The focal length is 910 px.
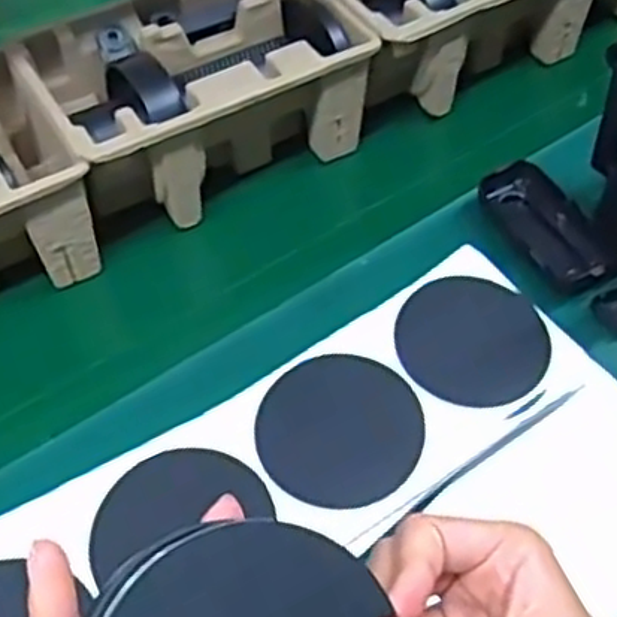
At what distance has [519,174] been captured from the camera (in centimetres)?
65.8

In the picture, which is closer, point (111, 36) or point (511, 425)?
point (511, 425)

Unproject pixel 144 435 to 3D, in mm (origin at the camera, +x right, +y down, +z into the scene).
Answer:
(-106, 82, 613)

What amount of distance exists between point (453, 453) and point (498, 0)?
331 millimetres

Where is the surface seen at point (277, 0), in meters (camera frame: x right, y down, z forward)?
(-0.024, -0.231, 0.671)

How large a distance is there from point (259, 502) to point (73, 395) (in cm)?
22.4

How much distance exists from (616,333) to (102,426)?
33.7cm

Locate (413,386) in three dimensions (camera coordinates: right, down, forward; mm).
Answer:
(62, 45, 536)

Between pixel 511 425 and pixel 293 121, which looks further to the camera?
pixel 293 121

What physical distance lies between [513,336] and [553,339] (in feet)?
0.09

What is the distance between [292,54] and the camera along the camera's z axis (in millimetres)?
612

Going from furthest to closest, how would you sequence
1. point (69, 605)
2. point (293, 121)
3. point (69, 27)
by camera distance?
point (293, 121), point (69, 27), point (69, 605)

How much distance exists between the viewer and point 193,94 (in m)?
0.59

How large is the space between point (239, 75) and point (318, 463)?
0.26 m

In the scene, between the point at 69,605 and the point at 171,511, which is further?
the point at 171,511

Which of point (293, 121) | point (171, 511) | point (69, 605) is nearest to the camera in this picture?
point (69, 605)

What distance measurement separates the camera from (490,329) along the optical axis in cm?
56.4

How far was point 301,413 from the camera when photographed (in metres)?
0.53

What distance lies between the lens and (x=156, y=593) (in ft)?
0.87

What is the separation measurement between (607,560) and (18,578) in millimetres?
319

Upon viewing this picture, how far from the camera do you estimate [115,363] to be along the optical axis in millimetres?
686

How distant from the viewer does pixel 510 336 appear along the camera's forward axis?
56.6 cm

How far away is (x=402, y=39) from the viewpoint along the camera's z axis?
624 millimetres
